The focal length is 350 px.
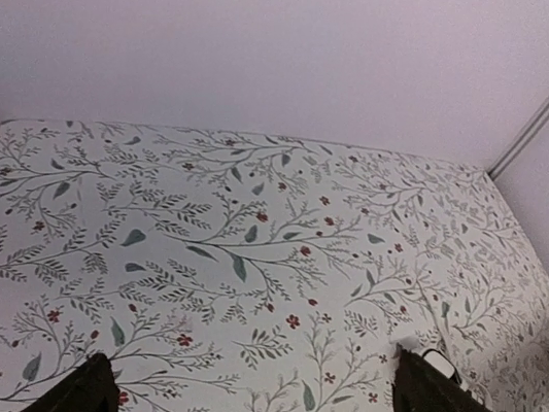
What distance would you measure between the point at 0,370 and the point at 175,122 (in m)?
0.423

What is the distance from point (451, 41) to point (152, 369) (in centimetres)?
65.7

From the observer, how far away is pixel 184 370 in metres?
0.315

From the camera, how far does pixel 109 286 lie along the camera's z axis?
13.38 inches

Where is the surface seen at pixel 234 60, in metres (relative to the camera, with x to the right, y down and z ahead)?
(-0.055, -0.207, 0.467)

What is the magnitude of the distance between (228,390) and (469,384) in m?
0.352

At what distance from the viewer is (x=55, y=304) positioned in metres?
0.303

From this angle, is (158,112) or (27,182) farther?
(158,112)

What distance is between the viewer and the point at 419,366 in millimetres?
83

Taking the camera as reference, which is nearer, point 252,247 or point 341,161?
point 252,247

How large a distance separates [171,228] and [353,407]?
0.303 m

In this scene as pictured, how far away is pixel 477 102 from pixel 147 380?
776mm

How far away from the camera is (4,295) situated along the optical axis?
282 mm

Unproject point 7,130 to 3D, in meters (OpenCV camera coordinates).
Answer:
(-0.391, -0.111, 0.405)

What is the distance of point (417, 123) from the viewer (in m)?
0.669

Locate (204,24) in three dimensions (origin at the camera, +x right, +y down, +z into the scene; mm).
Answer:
(-89, -238, 411)

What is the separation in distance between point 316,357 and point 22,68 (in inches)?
21.01

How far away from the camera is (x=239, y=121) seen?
55.8cm

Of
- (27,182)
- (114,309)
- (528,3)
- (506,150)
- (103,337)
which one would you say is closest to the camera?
(103,337)

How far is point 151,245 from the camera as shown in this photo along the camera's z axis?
390 mm

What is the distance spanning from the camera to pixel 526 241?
0.723 metres

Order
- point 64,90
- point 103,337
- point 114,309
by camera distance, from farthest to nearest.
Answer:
1. point 64,90
2. point 114,309
3. point 103,337

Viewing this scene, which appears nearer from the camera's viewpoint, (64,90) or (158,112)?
(64,90)
